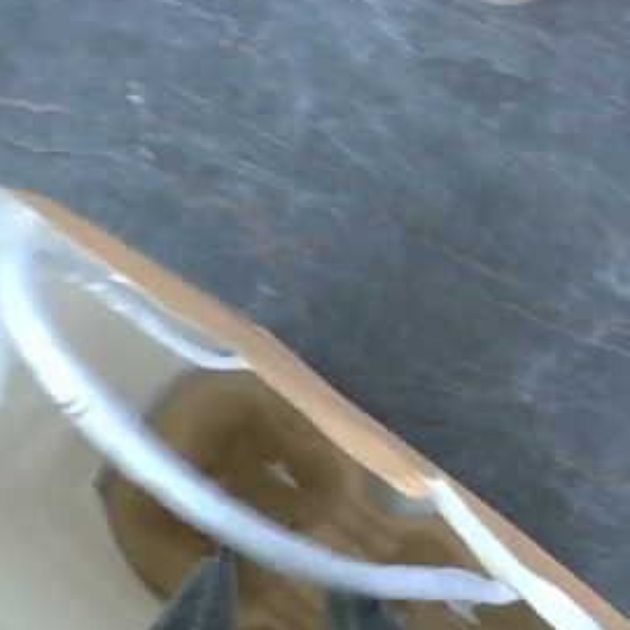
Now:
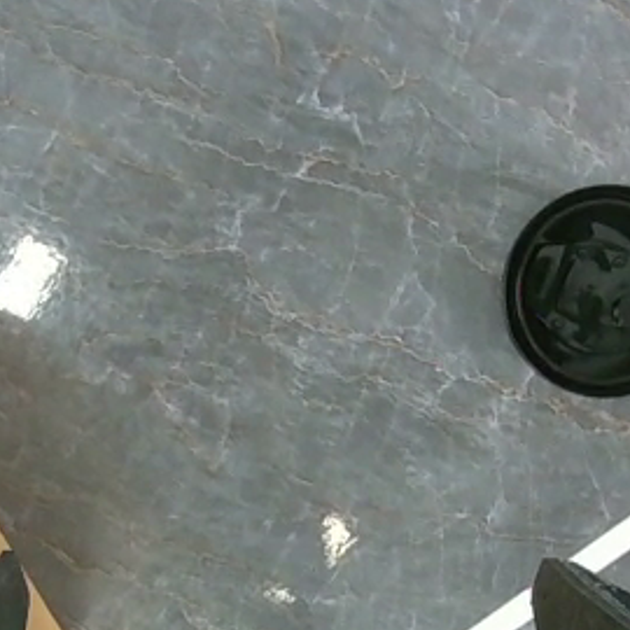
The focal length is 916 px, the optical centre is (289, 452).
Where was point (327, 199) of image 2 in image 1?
[615, 364]
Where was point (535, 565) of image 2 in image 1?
out of view
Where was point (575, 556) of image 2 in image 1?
out of view
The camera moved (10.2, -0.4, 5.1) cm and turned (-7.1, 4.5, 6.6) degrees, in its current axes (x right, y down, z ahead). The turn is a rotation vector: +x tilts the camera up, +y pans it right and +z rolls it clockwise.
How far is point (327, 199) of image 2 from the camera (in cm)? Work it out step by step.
Match in image 1: (615, 364)
Lens distortion: small
Corrected for the turn = (615, 364) rotated by (7.1, -4.5, -6.6) degrees = (524, 218)
Shift in x = 524 - 327 = 197 px
Pixels from centre = 524 - 289 = 235 px
Depth = (focal length × move right - pixels from centre × move ahead) / shift = (916 × 10.2 - 235 × 5.1) / 197 = (9343.2 - 1198.5) / 197 = 8144.7 / 197 = 41.3 cm
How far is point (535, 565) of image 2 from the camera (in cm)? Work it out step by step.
Match in image 1: out of view, so can't triangulate
Depth ≈ 42.0 cm
